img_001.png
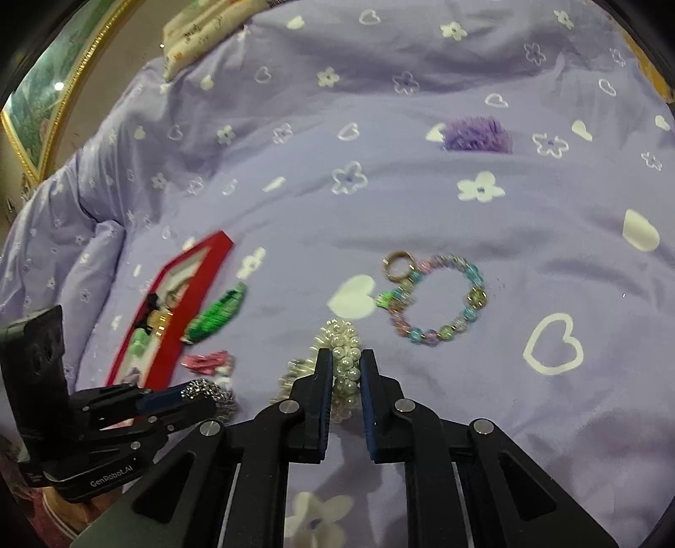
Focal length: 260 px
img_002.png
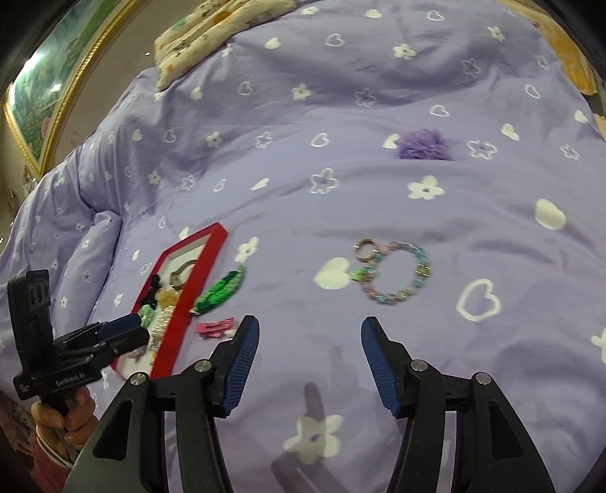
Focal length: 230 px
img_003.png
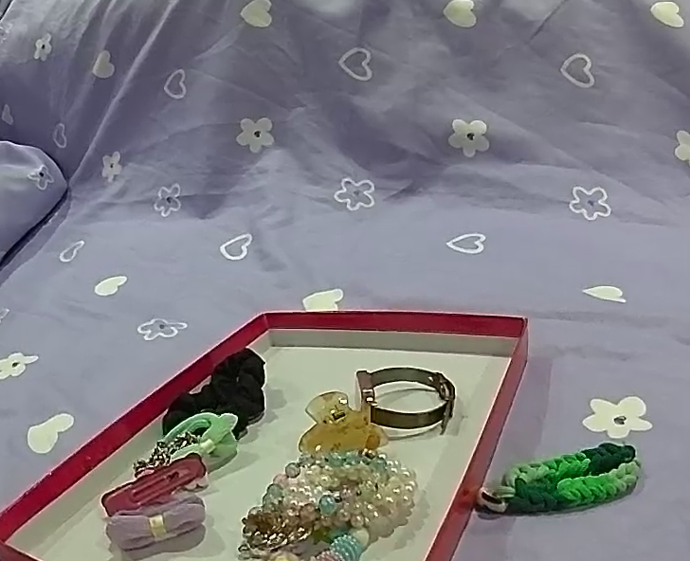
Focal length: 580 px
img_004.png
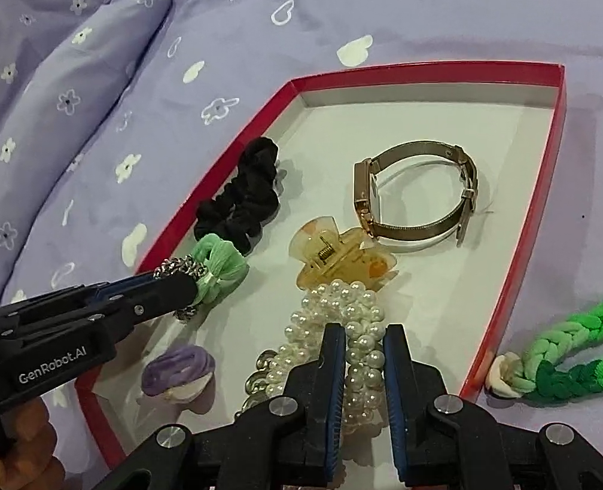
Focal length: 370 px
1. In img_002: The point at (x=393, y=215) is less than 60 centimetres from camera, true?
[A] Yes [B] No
A
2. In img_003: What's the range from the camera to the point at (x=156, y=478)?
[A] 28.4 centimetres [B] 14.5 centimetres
A
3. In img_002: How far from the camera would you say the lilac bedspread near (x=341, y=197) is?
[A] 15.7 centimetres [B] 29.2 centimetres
B
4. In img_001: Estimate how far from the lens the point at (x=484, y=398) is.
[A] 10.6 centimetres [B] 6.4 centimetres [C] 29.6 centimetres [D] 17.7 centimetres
A
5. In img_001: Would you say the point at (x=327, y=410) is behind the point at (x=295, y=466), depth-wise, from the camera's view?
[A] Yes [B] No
B
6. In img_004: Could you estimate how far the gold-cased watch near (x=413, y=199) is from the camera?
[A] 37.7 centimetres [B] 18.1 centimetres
B
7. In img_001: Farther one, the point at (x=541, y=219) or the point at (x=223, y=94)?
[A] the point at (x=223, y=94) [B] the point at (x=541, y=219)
A
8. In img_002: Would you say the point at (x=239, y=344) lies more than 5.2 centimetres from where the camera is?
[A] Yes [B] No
A
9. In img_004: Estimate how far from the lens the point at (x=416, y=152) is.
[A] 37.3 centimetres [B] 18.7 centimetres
B
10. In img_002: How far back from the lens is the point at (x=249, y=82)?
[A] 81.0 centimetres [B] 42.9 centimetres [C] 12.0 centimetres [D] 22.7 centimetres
B
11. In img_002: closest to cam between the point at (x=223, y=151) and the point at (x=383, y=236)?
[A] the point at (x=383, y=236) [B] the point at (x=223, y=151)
A
